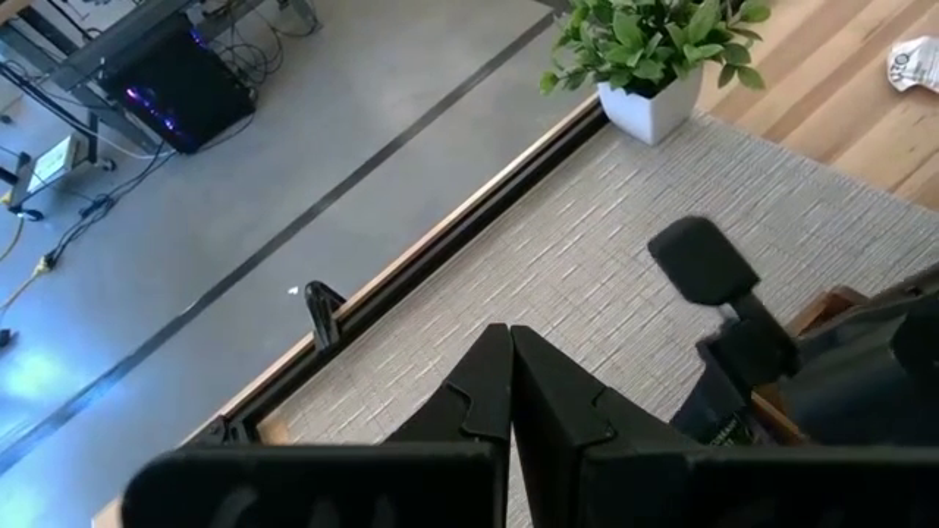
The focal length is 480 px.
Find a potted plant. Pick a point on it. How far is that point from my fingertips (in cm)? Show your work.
Where the fingertips would meet: pixel (517, 351), depth ≈ 11.0 cm
Potted plant: pixel (640, 43), depth ≈ 35.1 cm
Ahead = object depth - fingertip depth = 35.1 - 11.0 = 24.1 cm
Right of the fingertips ≈ 11.4 cm
Down from the fingertips ≈ -18.6 cm
Straight-line distance = √(ahead² + right² + down²) = √(24.1² + 11.4² + (-18.6)²) = 32.5 cm
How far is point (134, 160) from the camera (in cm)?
274.6
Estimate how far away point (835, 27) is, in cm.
44.9
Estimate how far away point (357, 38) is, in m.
2.619
